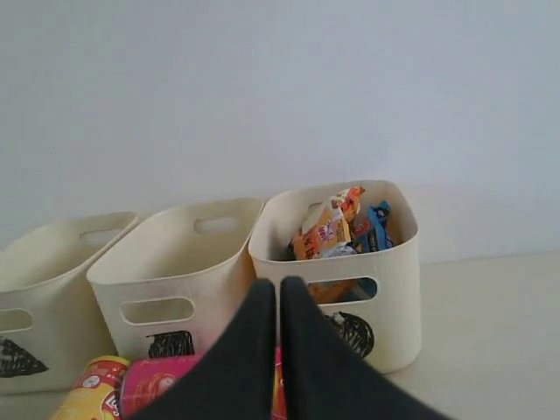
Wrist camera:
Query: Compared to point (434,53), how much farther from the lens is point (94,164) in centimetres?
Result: Behind point (434,53), at a greater camera distance, sits point (94,164), by 12.0 cm.
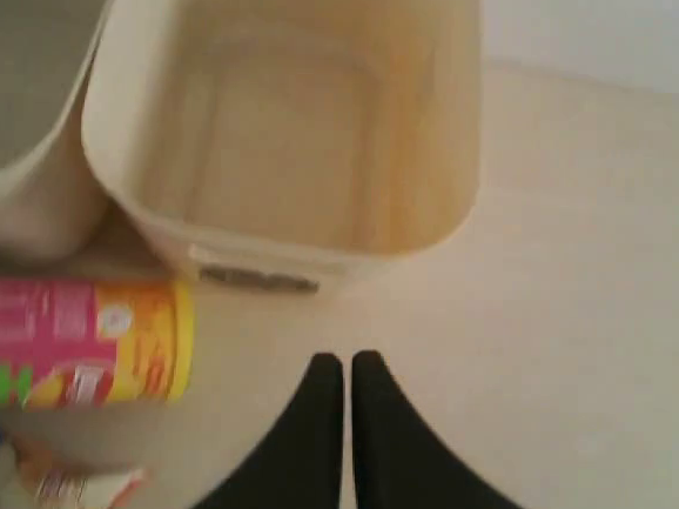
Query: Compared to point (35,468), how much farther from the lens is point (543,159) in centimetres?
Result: Behind point (35,468), at a greater camera distance, sits point (543,159), by 14.8 cm.
